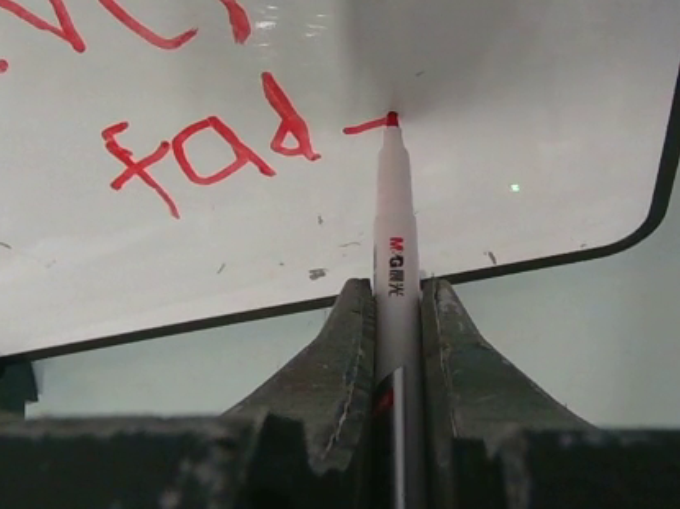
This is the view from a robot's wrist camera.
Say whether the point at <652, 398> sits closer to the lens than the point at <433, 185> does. nope
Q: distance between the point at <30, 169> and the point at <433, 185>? about 11.1 centimeters
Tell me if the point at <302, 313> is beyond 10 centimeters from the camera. yep
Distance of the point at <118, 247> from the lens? about 22.4 centimeters
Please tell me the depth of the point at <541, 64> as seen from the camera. about 17.4 centimeters
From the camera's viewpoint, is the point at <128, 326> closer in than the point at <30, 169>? nope
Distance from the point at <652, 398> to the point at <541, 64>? about 15.2 centimeters
